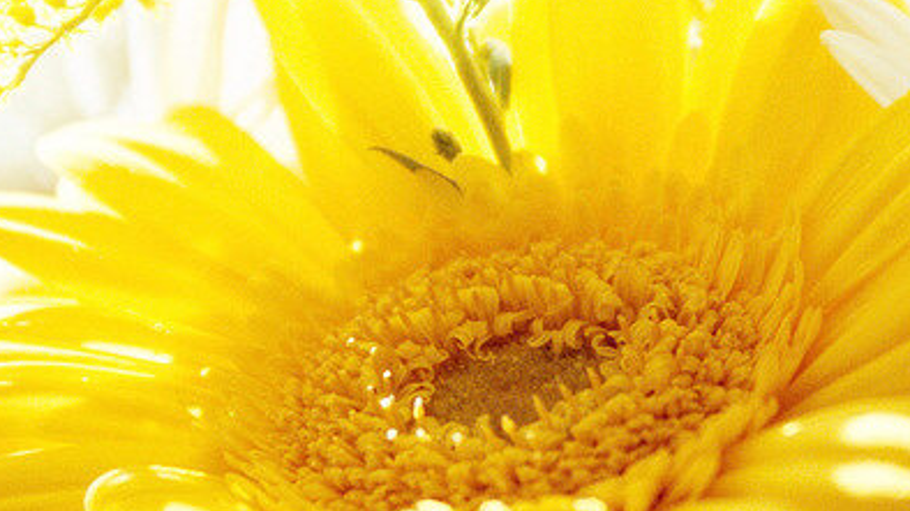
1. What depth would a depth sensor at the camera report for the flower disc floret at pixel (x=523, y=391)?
24.4 centimeters
